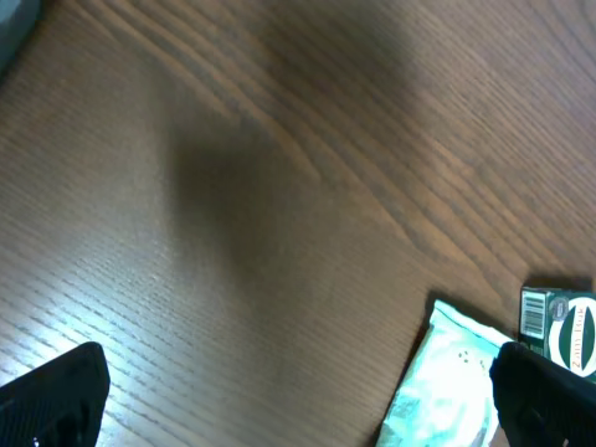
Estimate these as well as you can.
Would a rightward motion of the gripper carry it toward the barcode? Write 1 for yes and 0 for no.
1
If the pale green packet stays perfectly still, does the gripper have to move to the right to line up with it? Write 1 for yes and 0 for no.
1
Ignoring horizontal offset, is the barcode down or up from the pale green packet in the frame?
Up
